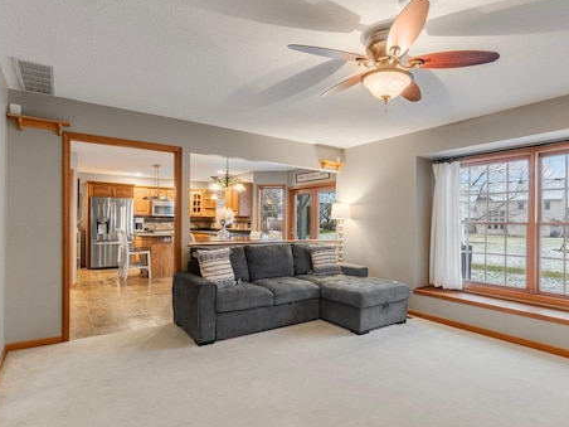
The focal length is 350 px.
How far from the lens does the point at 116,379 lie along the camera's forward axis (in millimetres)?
2895

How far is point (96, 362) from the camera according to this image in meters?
3.29

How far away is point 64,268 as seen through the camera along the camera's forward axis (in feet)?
12.8

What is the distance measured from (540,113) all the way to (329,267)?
10.4 feet

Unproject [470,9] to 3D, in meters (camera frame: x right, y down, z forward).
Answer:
(1.09, -1.19, 1.95)

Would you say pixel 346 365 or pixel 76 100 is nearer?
pixel 346 365

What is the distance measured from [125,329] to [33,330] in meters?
0.84

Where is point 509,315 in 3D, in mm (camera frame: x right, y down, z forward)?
(2439, 1108, 3463)

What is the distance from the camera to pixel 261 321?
3.99 meters

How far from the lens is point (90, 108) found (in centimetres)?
406

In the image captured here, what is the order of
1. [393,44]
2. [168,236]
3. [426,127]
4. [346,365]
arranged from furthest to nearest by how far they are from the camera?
1. [168,236]
2. [426,127]
3. [346,365]
4. [393,44]

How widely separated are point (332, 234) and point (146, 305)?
3.49m

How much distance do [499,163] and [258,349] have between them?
3.67 meters

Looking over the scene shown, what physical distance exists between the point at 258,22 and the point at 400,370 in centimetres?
284

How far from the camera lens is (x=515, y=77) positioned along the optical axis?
2.80 m

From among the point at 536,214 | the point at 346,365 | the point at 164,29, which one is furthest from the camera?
the point at 536,214

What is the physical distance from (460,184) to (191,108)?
11.6 feet

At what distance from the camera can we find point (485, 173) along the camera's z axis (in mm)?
4352

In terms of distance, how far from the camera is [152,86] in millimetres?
3484

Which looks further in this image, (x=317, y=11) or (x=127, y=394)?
(x=127, y=394)

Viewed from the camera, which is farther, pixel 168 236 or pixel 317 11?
pixel 168 236

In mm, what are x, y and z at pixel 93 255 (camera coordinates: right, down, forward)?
(-4557, 1035, 9151)

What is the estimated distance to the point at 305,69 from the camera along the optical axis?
291 centimetres
